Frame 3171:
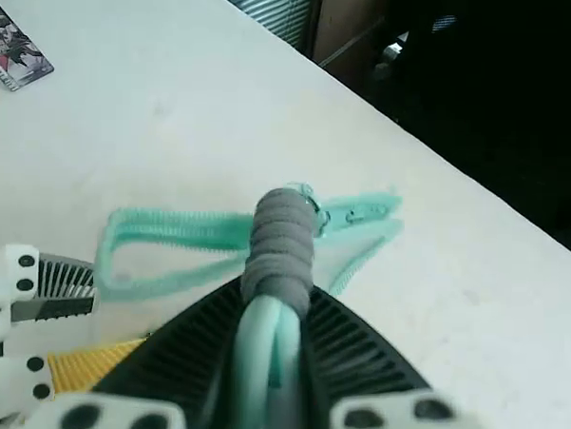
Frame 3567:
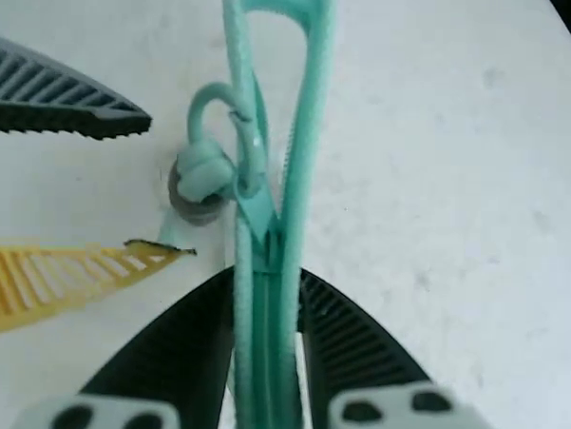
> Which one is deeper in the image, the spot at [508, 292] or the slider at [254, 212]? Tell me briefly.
The spot at [508, 292].
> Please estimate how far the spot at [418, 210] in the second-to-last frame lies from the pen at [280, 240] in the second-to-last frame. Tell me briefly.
Somewhere around 36.5 cm.
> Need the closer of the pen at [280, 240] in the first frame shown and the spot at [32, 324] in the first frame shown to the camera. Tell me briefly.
The pen at [280, 240] in the first frame shown, by the look of it.
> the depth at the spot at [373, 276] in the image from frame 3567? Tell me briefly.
Approximately 31.7 cm.
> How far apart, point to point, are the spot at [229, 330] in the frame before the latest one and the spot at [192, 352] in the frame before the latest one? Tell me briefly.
Roughly 1.2 cm.
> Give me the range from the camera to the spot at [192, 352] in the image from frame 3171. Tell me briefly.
Estimated at 9.6 cm.
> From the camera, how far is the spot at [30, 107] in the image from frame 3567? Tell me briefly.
Estimated at 11.8 cm.
